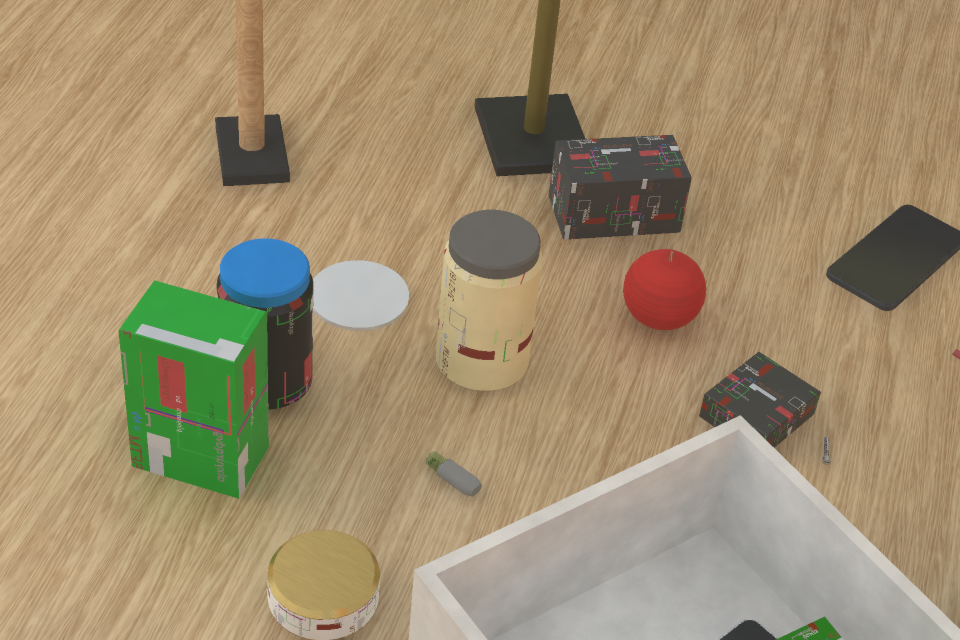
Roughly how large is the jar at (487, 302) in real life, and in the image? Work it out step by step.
Physical size: about 15.9 cm
Edges: (478, 389), (498, 210)
Apparent size = sqrt((498 - 478)^2 + (389 - 210)^2) = 180 px
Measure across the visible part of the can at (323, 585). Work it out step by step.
Physical size: about 8.4 cm
Edges: (267, 585), (379, 585)
Apparent size = 379 - 267 = 112 px
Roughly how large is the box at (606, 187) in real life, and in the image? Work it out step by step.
Physical size: about 13.9 cm
Edges: (549, 190), (690, 183)
Apparent size = sqrt((690 - 549)^2 + (190 - 183)^2) = 141 px
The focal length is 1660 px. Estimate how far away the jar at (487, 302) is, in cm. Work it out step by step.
Distance from the camera = focal length * physical size / apparent size = 1660 * 15.9 / 180 = 146.6 cm
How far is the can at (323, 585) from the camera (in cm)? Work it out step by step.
Distance from the camera = focal length * physical size / apparent size = 1660 * 8.4 / 112 = 124.5 cm
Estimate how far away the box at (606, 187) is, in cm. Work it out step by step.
Distance from the camera = focal length * physical size / apparent size = 1660 * 13.9 / 141 = 163.6 cm
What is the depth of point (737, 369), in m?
1.456
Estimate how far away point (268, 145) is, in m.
1.663
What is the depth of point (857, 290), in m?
1.581
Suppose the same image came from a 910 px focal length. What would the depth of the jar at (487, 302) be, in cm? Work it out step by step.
Distance from the camera = focal length * physical size / apparent size = 910 * 15.9 / 180 = 80.4 cm
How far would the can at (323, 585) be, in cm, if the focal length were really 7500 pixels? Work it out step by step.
Distance from the camera = focal length * physical size / apparent size = 7500 * 8.4 / 112 = 562.5 cm
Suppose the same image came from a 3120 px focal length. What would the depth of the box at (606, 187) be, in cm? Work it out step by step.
Distance from the camera = focal length * physical size / apparent size = 3120 * 13.9 / 141 = 307.6 cm
